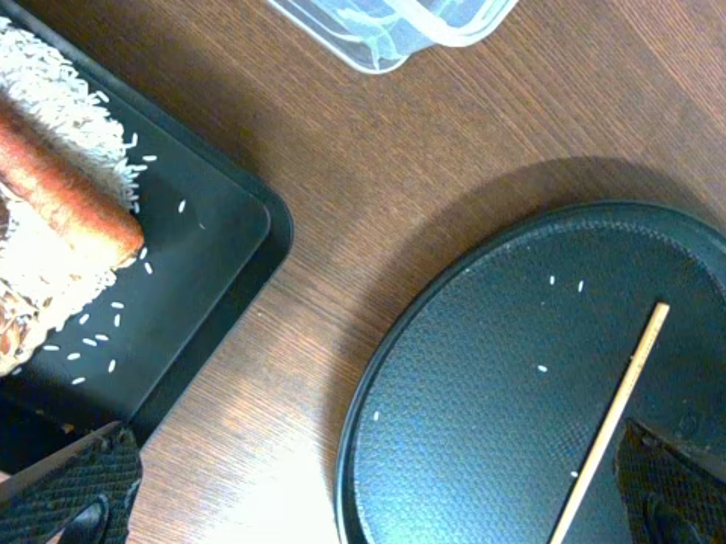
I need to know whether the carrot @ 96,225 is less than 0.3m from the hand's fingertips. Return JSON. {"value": true}
